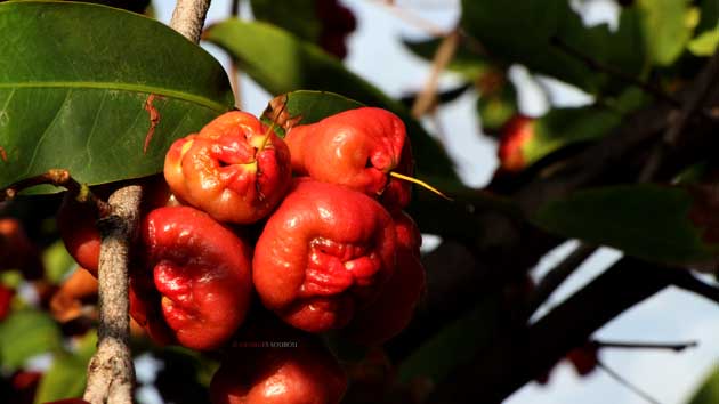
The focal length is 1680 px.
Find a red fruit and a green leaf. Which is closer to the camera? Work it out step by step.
Red fruit: pixel (323, 256), depth ≈ 49.6 cm
Green leaf: pixel (316, 74), depth ≈ 70.0 cm
Compare the depths: 49.6 < 70.0
Closer to the camera: red fruit
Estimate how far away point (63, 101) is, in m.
0.52
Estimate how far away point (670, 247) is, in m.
0.67
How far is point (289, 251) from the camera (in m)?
0.49
